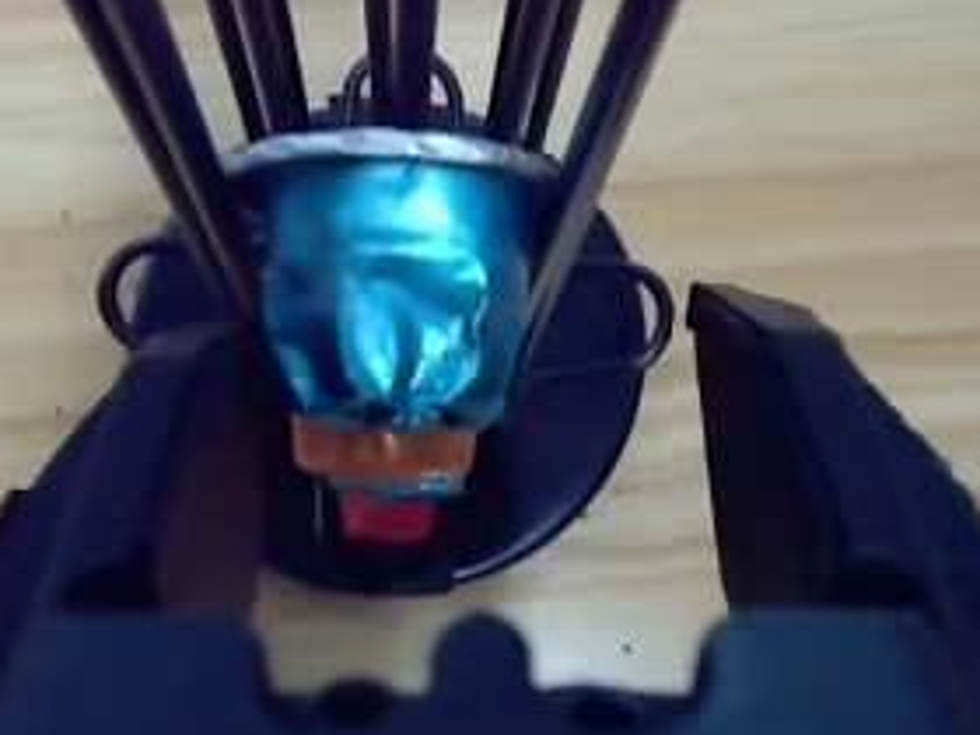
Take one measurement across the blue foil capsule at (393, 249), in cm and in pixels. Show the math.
Actual size ≈ 3.0 cm
Edge pixels: (393, 127), (393, 432)
Apparent size = 432 − 127 = 305 px
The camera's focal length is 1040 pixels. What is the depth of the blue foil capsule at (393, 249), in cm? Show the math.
Distance = focal length × actual size ÷ apparent size = 1040 × 3.0 ÷ 305 = 10.2 cm
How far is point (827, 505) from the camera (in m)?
0.087
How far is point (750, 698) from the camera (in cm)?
6.3
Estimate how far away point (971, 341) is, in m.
0.242
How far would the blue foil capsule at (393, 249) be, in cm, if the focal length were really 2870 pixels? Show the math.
Distance = focal length × actual size ÷ apparent size = 2870 × 3.0 ÷ 305 = 28.2 cm
